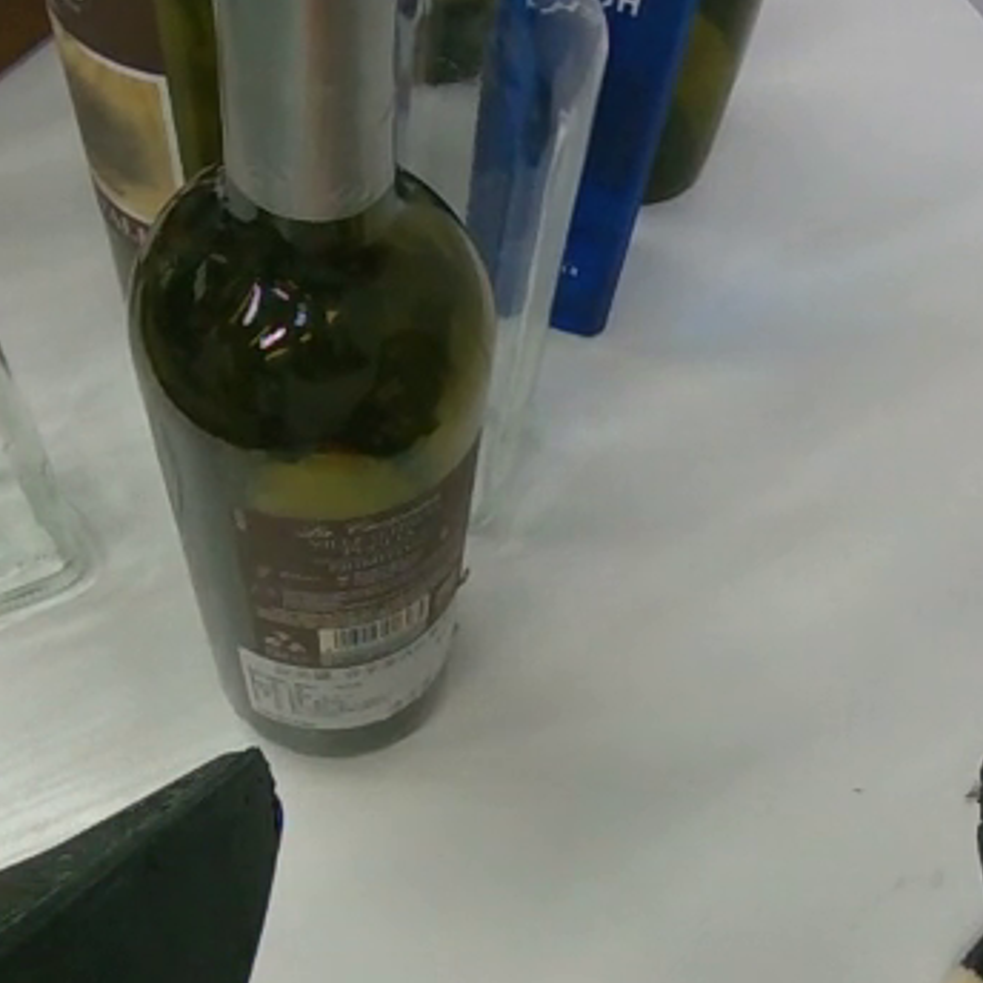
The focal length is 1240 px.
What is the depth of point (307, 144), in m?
0.199
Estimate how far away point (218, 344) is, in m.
0.230
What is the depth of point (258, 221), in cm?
21.7
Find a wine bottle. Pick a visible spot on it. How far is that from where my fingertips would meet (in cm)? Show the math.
Where the fingertips would meet: at (623, 775), depth ~ 15.0 cm
Wine bottle: at (310, 290), depth ~ 22.3 cm
Forward = object depth - fingertip depth = 22.3 - 15.0 = 7.3 cm
Right of the fingertips ~ -5.7 cm
Down from the fingertips ~ -7.9 cm
Distance = sqrt(forward**2 + right**2 + down**2) = sqrt(7.3**2 + (-5.7)**2 + (-7.9)**2) = 12.2 cm
